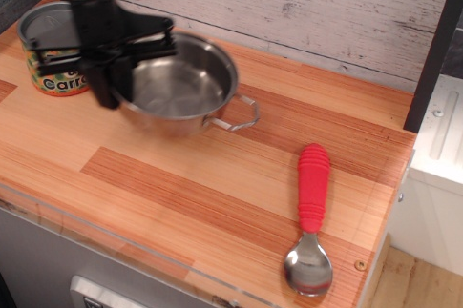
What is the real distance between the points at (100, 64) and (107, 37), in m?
0.031
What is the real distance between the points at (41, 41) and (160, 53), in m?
0.084
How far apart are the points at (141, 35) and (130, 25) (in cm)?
1.3
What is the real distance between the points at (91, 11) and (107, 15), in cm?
1.1
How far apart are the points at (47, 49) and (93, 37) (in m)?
0.034
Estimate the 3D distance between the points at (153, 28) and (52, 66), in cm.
7.8
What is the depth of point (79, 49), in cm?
39.9
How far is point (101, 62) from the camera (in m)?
0.419
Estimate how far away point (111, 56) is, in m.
0.416
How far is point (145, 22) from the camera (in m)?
0.407
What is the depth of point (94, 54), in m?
0.417
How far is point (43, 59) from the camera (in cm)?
41.2
